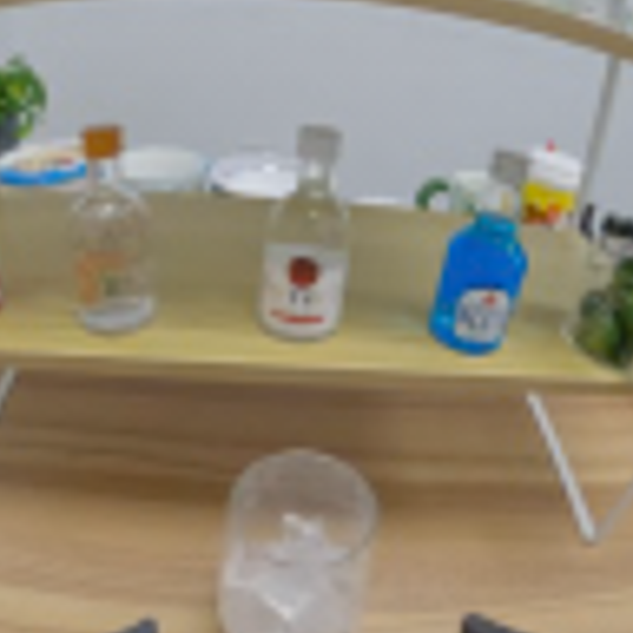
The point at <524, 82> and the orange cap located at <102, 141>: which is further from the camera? point at <524, 82>
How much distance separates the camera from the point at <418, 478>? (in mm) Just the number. 416
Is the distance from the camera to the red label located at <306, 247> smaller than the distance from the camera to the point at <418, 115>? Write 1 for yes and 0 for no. 1
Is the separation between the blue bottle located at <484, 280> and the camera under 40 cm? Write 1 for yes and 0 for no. 1
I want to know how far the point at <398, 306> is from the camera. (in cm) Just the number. 31.2
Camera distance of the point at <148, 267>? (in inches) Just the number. 10.3
